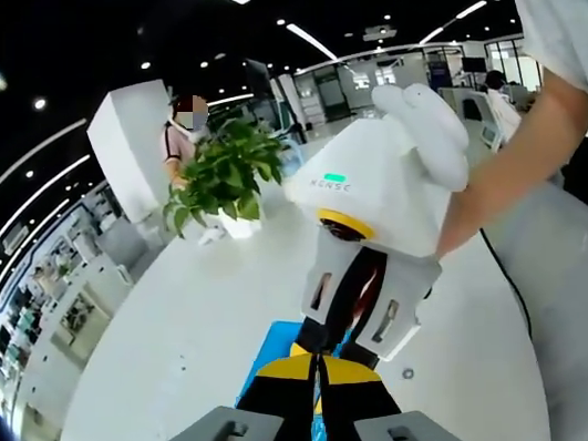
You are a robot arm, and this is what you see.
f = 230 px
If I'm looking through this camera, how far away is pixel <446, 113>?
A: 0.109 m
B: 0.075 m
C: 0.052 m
B
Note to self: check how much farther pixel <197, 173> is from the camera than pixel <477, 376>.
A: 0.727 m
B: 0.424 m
B
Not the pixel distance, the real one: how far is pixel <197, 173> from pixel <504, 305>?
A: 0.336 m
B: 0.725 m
B
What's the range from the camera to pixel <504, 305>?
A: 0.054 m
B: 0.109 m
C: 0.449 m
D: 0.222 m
D
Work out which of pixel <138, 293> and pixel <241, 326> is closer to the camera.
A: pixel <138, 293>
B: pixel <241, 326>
B
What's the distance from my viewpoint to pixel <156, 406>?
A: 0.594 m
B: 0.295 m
B
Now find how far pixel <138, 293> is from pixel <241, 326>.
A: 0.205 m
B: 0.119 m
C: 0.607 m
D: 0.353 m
C
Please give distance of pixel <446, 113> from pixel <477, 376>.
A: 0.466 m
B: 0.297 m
B
